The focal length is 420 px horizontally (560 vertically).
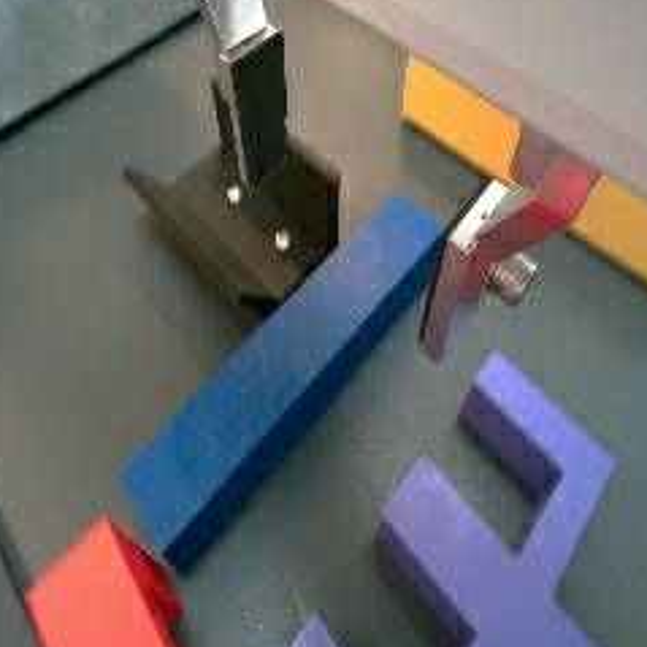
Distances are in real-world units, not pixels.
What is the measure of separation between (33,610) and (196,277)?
17.7 cm

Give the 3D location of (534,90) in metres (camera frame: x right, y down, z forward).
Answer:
(0.030, -0.025, 0.061)

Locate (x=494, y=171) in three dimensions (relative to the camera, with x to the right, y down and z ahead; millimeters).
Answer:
(130, -87, 322)

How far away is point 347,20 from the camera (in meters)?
0.431

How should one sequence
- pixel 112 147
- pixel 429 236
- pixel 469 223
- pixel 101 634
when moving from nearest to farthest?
pixel 469 223, pixel 101 634, pixel 429 236, pixel 112 147

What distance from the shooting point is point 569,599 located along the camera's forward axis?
20.2cm

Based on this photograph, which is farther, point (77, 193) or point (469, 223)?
point (77, 193)

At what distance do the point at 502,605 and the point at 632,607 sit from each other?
79 mm

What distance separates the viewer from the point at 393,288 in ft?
0.789

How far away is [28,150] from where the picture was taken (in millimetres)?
347

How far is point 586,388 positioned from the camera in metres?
0.252

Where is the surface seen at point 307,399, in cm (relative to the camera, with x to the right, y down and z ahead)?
(-0.8, 2.9, 21.9)

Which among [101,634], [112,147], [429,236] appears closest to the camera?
[101,634]

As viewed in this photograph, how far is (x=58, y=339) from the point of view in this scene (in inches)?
10.49

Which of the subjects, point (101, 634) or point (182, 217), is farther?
point (182, 217)

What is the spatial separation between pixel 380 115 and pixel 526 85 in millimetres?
322

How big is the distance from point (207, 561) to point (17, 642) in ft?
0.272

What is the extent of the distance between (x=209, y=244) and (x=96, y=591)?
16.3 cm

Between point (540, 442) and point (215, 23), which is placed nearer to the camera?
point (215, 23)

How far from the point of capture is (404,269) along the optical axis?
0.799ft

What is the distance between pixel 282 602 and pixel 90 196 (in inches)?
10.47

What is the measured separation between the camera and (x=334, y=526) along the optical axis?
0.217 meters

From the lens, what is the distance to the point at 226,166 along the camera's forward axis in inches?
12.84
